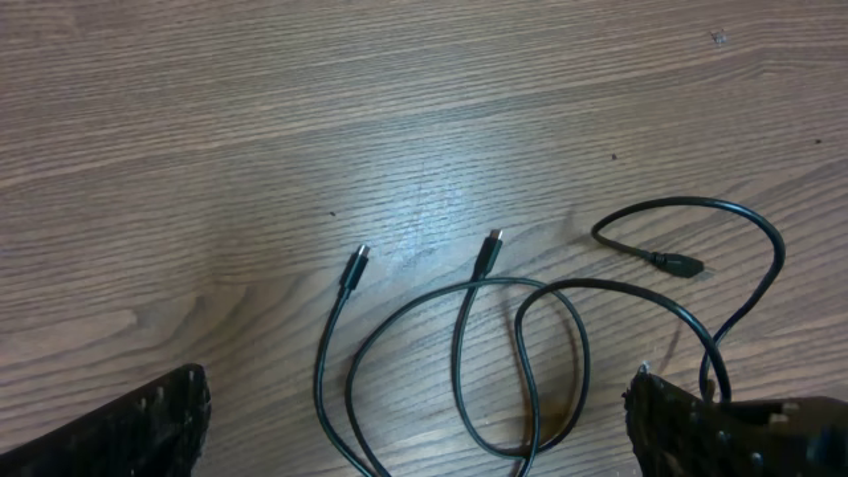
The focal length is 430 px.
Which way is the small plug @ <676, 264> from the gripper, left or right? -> For the small plug @ <676, 264>, it's right.
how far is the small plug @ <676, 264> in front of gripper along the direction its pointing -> I'd say 202 mm.
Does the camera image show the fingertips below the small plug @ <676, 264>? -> Yes.
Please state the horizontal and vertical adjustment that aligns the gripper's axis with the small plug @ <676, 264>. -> Shift 183 mm to the right and 81 mm down.
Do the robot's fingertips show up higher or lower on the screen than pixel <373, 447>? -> In the image, the robot's fingertips appear higher than pixel <373, 447>.
